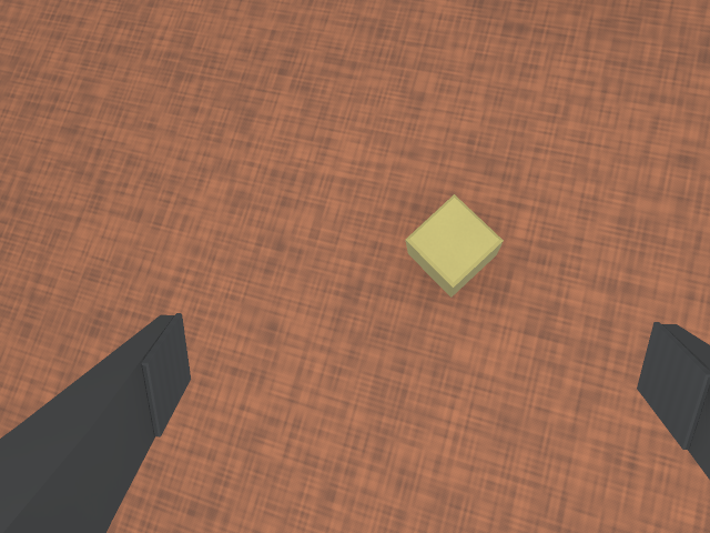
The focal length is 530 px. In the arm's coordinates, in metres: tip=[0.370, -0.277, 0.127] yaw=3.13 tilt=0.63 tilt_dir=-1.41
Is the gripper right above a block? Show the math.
Block: pixel (453, 245)
Where the gripper would land if lowered vertically: (421, 364)
Gap right in the image: about 0.011 m
Gap up in the image: about 0.036 m
Image right, in the arm's axes = (cos(yaw), sin(yaw)) = (cos(3.13), sin(3.13)) = (-1.000, 0.012)
Image up, in the arm's axes = (-sin(yaw), cos(yaw)) = (-0.012, -1.000)
Move = gap right * image right + gap up * image up = 0.011 * (-1.000, 0.012) + 0.036 * (-0.012, -1.000) = (-0.011, -0.036) m
Target = tip + move = (0.370, -0.277) + (-0.011, -0.036) = (0.359, -0.313) m
Distance to move = sqrt((-0.011)^2 + (-0.036)^2) = 0.038 m
Lined up (within 0.02 m)? 0.038 >= 0.02, so no
